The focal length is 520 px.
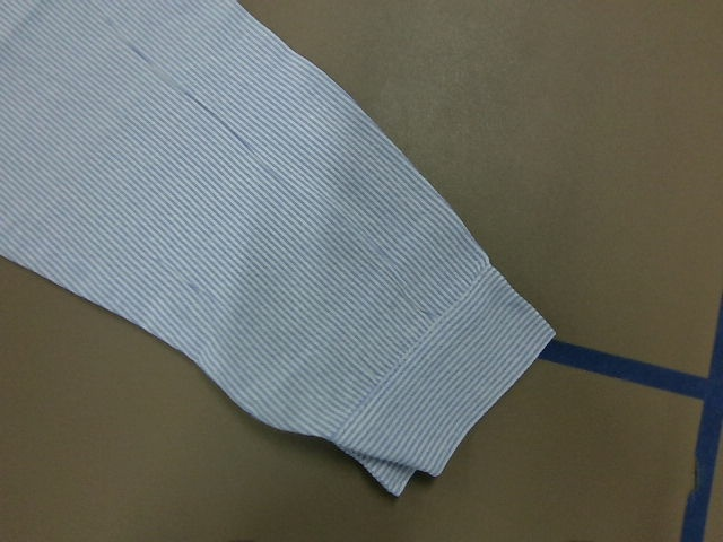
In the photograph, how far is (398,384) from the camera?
0.223 m

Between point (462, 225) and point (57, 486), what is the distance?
212mm

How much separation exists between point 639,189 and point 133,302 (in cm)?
23.9

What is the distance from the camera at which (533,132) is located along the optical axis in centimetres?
25.1

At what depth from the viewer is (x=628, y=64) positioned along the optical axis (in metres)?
0.257

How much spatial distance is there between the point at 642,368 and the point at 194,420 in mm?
201

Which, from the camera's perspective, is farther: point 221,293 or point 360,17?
point 360,17

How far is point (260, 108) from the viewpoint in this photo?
0.246 m

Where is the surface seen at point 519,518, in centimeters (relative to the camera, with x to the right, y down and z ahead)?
(6.8, 10.8, 22.6)

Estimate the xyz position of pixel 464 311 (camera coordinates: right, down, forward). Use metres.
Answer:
(0.045, 0.018, 0.230)

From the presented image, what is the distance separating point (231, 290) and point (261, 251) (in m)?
0.022

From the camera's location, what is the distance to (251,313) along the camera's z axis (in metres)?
0.230

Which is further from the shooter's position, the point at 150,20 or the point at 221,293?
the point at 150,20

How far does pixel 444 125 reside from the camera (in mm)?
251

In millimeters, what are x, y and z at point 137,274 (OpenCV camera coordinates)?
(-100, 3, 232)

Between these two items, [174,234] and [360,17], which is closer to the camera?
[174,234]

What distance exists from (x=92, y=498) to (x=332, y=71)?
223mm

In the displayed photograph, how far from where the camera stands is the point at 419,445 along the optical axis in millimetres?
219

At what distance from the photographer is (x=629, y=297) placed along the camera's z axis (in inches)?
9.46

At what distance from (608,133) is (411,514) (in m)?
0.199

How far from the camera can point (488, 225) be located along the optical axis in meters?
0.244
